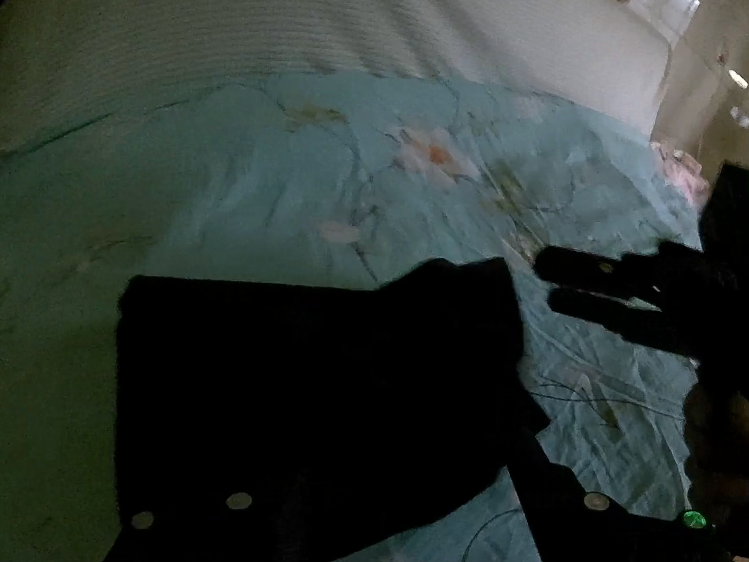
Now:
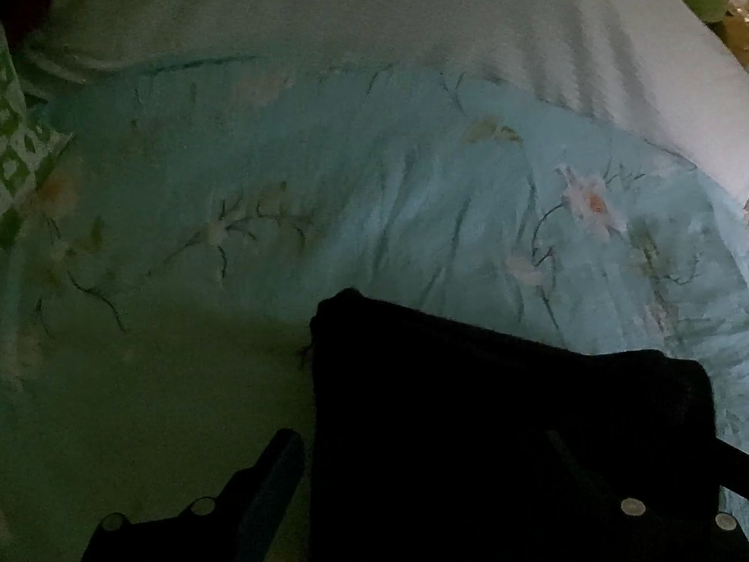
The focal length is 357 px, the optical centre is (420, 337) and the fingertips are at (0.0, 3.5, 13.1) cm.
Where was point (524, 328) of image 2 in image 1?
[330, 280]
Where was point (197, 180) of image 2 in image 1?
[64, 227]
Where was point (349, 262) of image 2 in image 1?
[173, 260]
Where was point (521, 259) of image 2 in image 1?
[336, 221]
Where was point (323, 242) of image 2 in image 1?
[155, 249]
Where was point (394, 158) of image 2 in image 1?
[217, 164]
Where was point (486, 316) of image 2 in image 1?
[294, 278]
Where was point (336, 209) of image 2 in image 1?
[165, 219]
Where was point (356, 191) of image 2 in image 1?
[182, 199]
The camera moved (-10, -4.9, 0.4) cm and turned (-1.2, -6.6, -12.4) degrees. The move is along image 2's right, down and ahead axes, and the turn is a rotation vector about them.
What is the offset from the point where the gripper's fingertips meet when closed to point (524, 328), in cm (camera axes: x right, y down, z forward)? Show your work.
Same point in image 1: (330, 280)
Lens distortion: small
Corrected for the turn = (330, 280) rotated by (1.2, 6.6, 12.4) degrees = (387, 260)
Parallax in x = 387 - 524 = -137 px
Pixels from centre = 387 - 420 = -33 px
Depth = (focal length * move right - pixels from centre * move ahead) / parallax = (357 * (-10) - (-33) * 0.4) / (-137) = (-3570 - (-13.2)) / (-137) = -3556.8 / (-137) = 26.0 cm
Right of the camera ≈ 7.8 cm
Down from the camera ≈ -0.6 cm
From the fingertips = (right, down, depth) - fingertips = (7.8, -0.6, 26.0) - (0.0, 3.5, 13.1) = (7.8, -4.1, 12.9) cm
If I closed now, would that point be between the fingertips? no
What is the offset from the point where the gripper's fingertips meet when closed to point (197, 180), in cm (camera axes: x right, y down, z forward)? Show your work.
Same point in image 1: (64, 227)
Lens distortion: too large to triangulate
Depth by eye ≈ 21.7 cm
Right of the camera ≈ -17.2 cm
Down from the camera ≈ -12.1 cm
From the fingertips = (right, down, depth) - fingertips = (-17.2, -12.1, 21.7) - (0.0, 3.5, 13.1) = (-17.2, -15.6, 8.6) cm
If I closed now, would that point be between the fingertips? no
